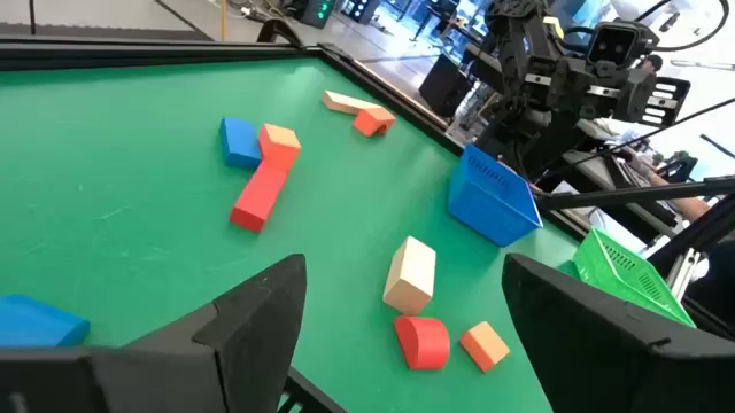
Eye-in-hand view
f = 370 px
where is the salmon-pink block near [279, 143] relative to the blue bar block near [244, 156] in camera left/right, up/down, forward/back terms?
Right 2.9 centimeters, then up 1.3 centimeters, then forward 1.0 centimeters

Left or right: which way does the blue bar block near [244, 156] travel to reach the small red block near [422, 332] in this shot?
Right

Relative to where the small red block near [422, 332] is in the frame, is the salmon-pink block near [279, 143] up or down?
Up

